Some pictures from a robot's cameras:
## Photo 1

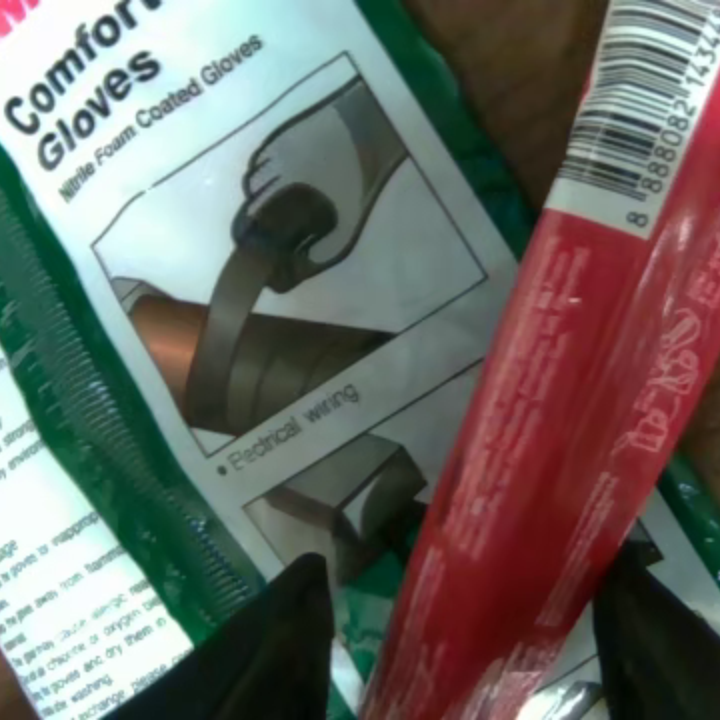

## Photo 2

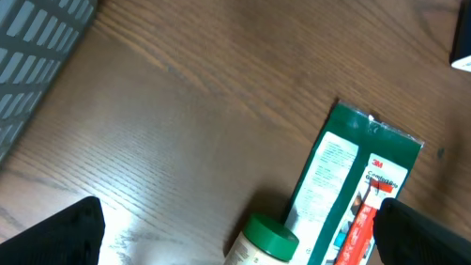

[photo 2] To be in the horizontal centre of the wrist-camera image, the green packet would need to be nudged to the left.
